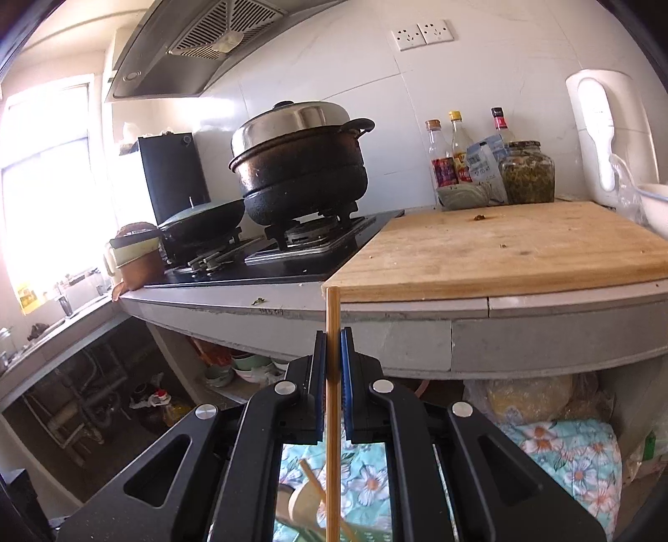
please estimate depth for the kitchen desk at (418, 338)
(in mm)
212 millimeters
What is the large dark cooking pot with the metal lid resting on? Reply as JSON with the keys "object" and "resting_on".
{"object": "cooking pot", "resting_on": "gas stove"}
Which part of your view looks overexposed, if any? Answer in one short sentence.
The window on the left is overexposed by bright daylight.
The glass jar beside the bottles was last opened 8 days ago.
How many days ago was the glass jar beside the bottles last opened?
8 days ago
Depth to the spot at (333, 417), please. (in mm)
108 millimeters
How far is the surface at (330, 192) from where the picture was taken, in mm?
442 millimeters
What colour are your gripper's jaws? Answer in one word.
Black
